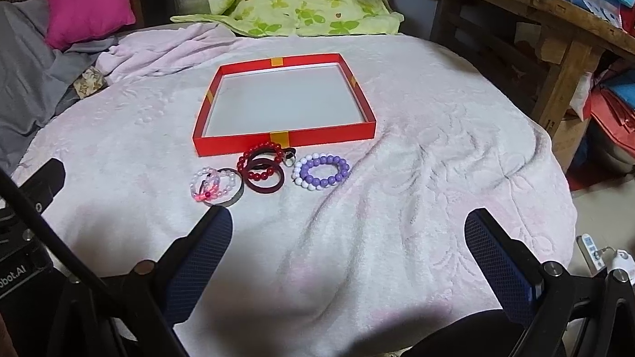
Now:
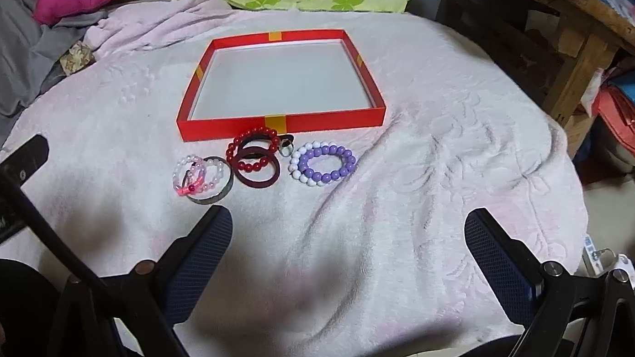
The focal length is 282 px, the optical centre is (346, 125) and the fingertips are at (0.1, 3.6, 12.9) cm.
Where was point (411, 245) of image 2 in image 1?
[400, 238]
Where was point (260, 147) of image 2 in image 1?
[267, 159]
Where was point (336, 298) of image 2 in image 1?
[334, 284]
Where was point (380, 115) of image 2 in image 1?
[372, 128]
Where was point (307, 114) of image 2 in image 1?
[307, 130]
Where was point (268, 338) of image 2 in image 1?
[273, 322]
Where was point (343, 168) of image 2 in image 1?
[339, 174]
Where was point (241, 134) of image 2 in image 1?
[250, 148]
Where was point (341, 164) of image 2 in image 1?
[337, 171]
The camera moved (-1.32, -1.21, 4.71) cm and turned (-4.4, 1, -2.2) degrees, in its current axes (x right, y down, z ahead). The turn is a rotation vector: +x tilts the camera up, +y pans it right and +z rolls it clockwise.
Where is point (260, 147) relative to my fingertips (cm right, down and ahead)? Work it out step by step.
Match in image 1: (267, 159)
Lens distortion: small
With the camera's turn undone = (267, 159) rotated by (4.4, -1, 2.2) degrees = (261, 134)
Parallax in y = 134 − 147 = -13 px
Pixels from centre = 134 − 125 = 9 px
Depth = (focal length × move down − pixels from centre × move ahead) / parallax = (282 × (-1.21) − 9 × 4.71) / (-13) = (-341.22 − 42.39) / (-13) = -383.61 / (-13) = 29.5 cm
Right of the camera ≈ -9.3 cm
Down from the camera ≈ 2.4 cm
From the fingertips = (right, down, depth) − fingertips = (-9.3, 2.4, 29.5) − (0.1, 3.6, 12.9) = (-9.4, -1.2, 16.6) cm
Between the fingers? no
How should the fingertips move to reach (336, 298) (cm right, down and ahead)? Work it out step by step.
Match in image 1: (334, 284)
Lens distortion: too large to triangulate
Depth by eye ≈ 20.7 cm
Right of the camera ≈ -0.9 cm
Down from the camera ≈ 14.7 cm
From the fingertips = (right, down, depth) − fingertips = (-0.9, 14.7, 20.7) − (0.1, 3.6, 12.9) = (-1.0, 11.1, 7.8) cm
Between the fingers? no
